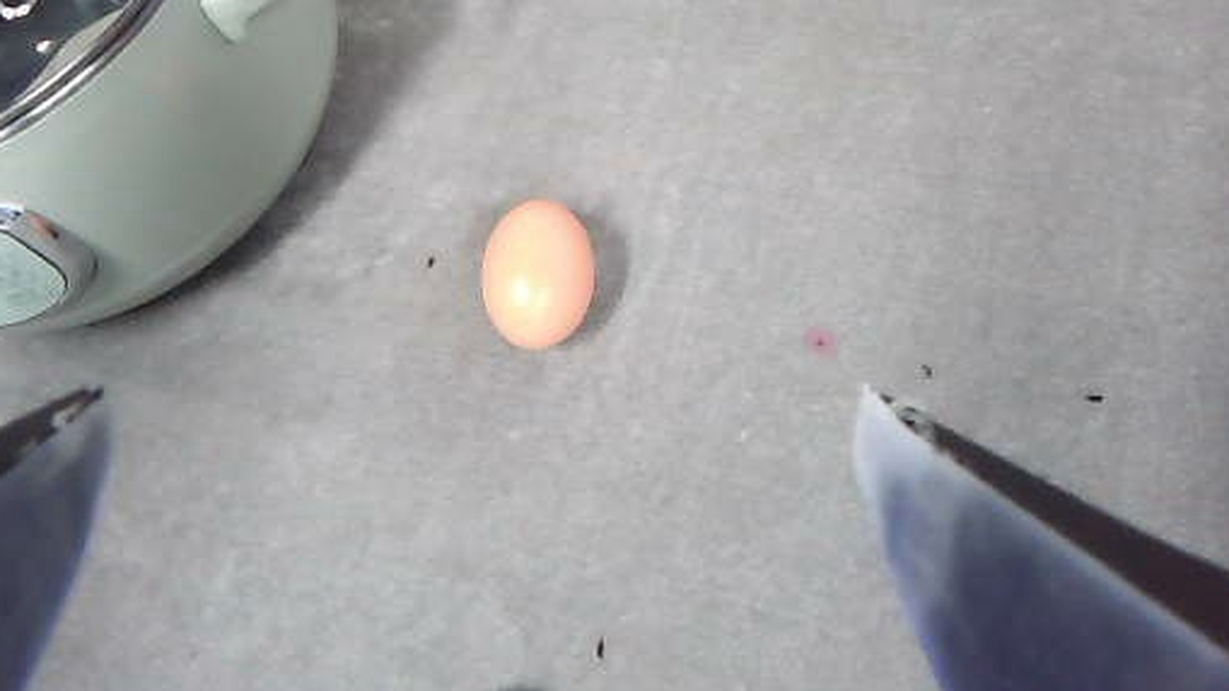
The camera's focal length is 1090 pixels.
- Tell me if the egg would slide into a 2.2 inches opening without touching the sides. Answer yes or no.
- yes
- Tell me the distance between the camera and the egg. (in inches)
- 15.6 inches
